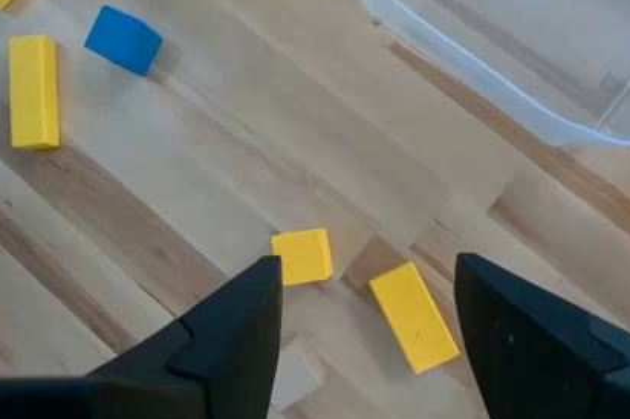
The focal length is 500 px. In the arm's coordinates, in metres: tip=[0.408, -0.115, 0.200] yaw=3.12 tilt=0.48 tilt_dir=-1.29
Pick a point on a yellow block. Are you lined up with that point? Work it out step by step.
Yellow block: at (401, 292)
Spot straight below the gripper: (395, 250)
Offset right in the picture ≈ 0.003 m
Offset up in the picture ≈ -0.025 m
Picture right, in the arm's axes = (cos(yaw), sin(yaw)) = (cos(3.12), sin(3.12)) = (-1.000, 0.022)
Picture up, in the arm's axes = (-sin(yaw), cos(yaw)) = (-0.022, -1.000)
Move = offset right × picture right + offset up × picture up = 0.003 × (-1.000, 0.022) + (-0.025) × (-0.022, -1.000) = (-0.002, 0.025) m
Target = tip + move = (0.408, -0.115) + (-0.002, 0.025) = (0.406, -0.090) m
Distance to move = √((-0.002)² + 0.025²) = 0.025 m
Lined up (within 0.02 m)? 0.025 ≥ 0.02, so no
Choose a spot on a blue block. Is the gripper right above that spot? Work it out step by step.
Blue block: at (123, 40)
Spot straight below the gripper: (395, 250)
Offset right in the picture ≈ -0.168 m
Offset up in the picture ≈ 0.131 m
Picture right, in the arm's axes = (cos(yaw), sin(yaw)) = (cos(3.12), sin(3.12)) = (-1.000, 0.022)
Picture up, in the arm's axes = (-sin(yaw), cos(yaw)) = (-0.022, -1.000)
Move = offset right × picture right + offset up × picture up = -0.168 × (-1.000, 0.022) + 0.131 × (-0.022, -1.000) = (0.165, -0.135) m
Target = tip + move = (0.408, -0.115) + (0.165, -0.135) = (0.573, -0.250) m
Distance to move = √(0.165² + (-0.135)²) = 0.213 m
Lined up (within 0.02 m)? 0.213 ≥ 0.02, so no
